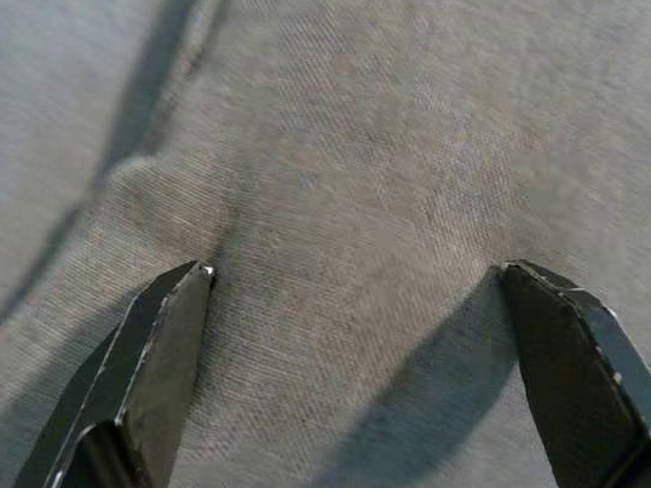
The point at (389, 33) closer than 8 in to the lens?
yep
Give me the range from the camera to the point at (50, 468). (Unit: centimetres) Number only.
6.3
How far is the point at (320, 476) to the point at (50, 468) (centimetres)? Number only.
5.7
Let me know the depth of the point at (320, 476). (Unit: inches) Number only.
4.1
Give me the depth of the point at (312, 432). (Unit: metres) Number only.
0.101
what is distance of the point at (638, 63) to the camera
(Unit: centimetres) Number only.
12.3
